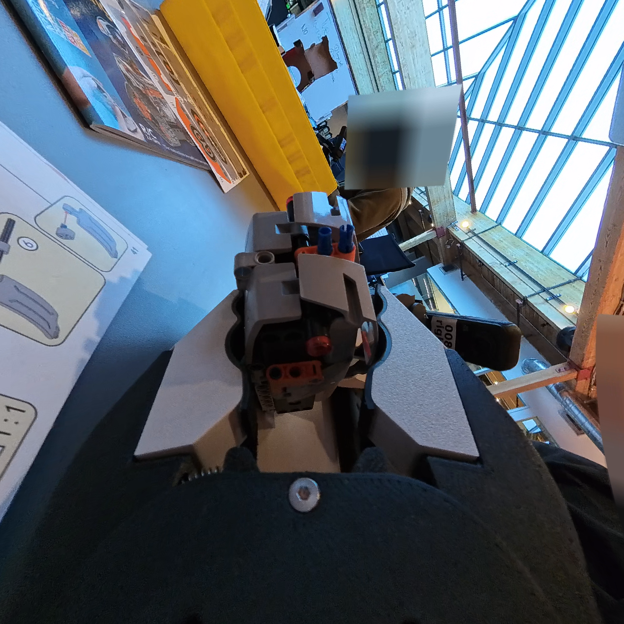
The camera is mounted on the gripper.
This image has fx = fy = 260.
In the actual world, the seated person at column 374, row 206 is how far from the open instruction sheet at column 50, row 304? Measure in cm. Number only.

109.6

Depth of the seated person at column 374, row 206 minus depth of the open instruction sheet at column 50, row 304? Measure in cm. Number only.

95.6

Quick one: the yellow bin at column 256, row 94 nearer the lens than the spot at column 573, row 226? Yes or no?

Yes.

